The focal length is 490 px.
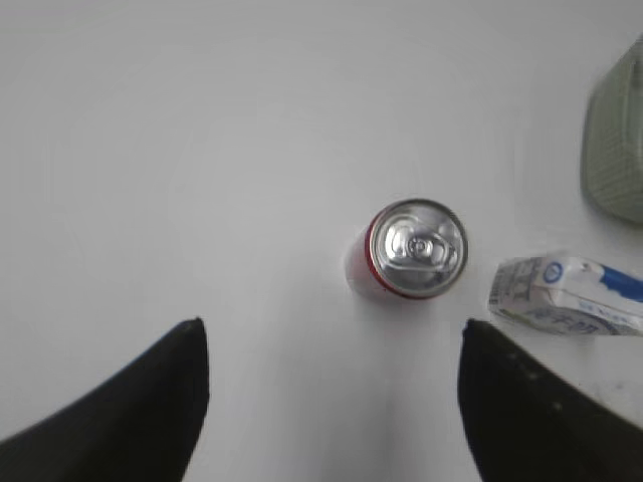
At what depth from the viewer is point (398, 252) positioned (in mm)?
257

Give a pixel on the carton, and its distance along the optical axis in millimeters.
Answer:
[563, 297], 292 millimeters

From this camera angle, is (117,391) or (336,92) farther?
(336,92)

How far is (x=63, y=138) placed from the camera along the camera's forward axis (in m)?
0.391

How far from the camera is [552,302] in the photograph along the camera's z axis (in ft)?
0.966

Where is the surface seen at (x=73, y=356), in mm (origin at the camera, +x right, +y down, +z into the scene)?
(-181, 94, 360)

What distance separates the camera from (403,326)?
1.246 ft

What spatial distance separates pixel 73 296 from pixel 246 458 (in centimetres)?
17.3

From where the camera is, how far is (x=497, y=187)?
405mm

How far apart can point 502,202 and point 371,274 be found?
0.185m

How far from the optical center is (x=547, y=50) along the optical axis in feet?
1.411

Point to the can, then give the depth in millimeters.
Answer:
(414,249), 257 millimeters

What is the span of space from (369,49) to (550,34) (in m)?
0.160

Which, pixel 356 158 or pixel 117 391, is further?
pixel 356 158

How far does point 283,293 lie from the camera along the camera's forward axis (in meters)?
0.378

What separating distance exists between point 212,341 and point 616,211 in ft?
1.065

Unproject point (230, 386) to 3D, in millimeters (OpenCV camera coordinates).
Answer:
(-69, 117, 363)

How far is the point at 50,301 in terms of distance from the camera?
36.6cm

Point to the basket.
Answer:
(615, 152)
